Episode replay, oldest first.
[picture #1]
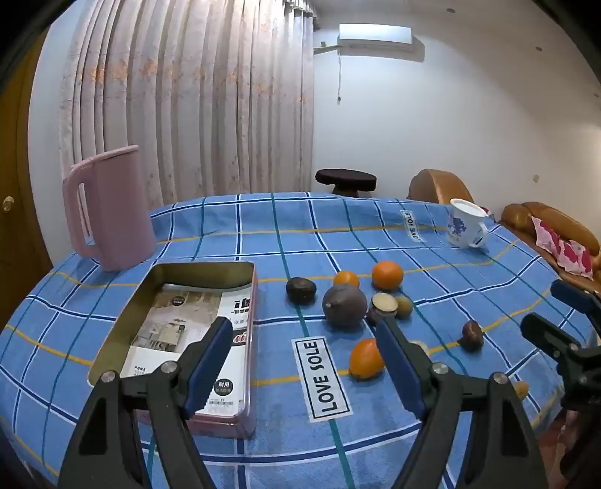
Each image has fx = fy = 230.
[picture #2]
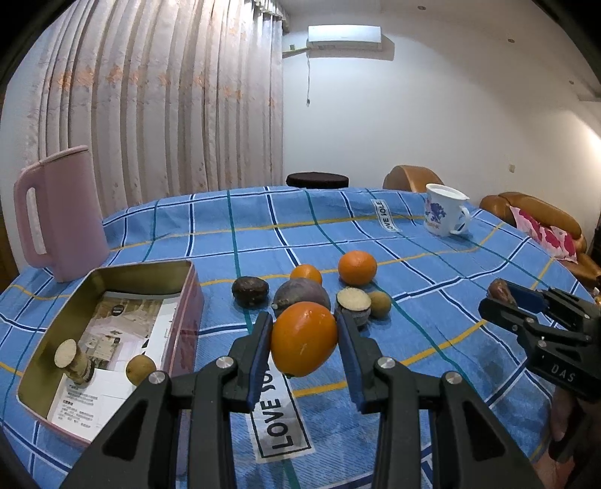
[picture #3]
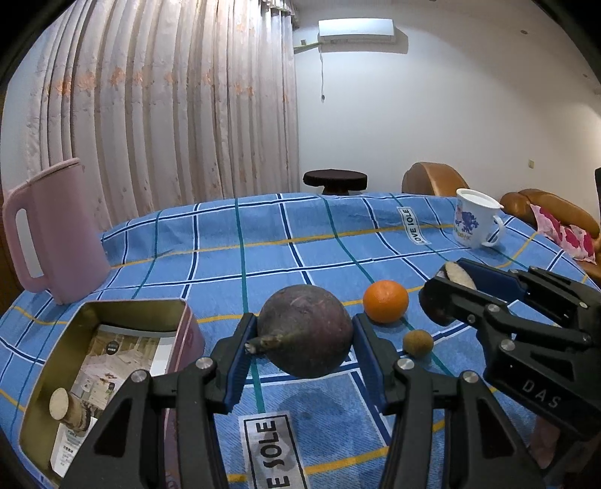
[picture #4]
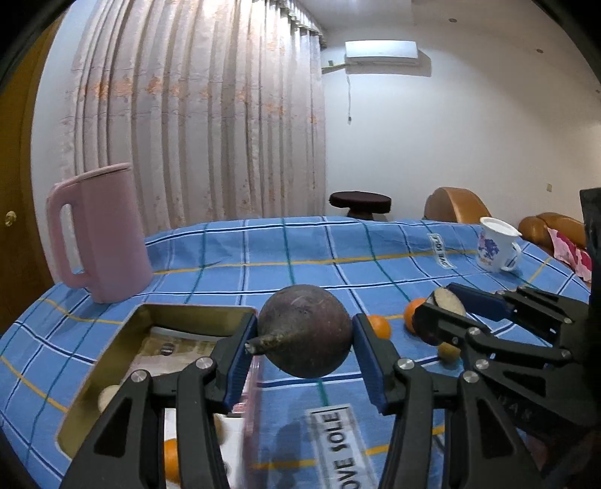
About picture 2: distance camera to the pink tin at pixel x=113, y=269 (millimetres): 203
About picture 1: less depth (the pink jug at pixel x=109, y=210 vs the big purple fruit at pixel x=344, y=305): big purple fruit
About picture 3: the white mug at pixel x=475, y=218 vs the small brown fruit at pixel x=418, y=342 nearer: small brown fruit
